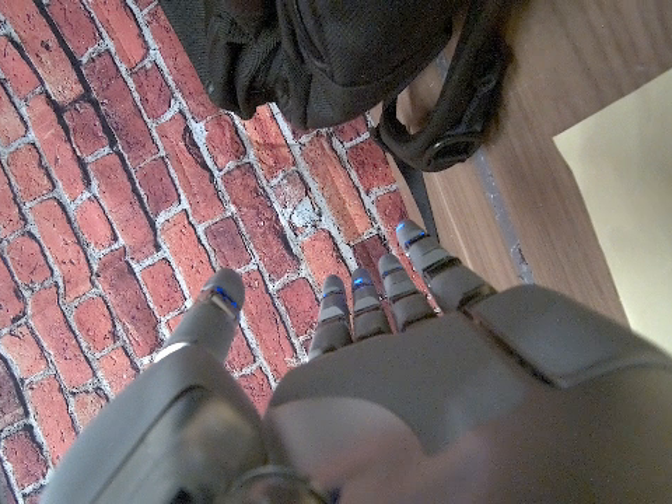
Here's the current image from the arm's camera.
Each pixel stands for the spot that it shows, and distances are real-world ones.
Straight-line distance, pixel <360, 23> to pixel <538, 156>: 132 millimeters.
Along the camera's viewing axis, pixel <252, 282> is 531 millimeters out.
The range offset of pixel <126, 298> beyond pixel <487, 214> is 275 millimeters.
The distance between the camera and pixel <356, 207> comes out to 526 millimeters.
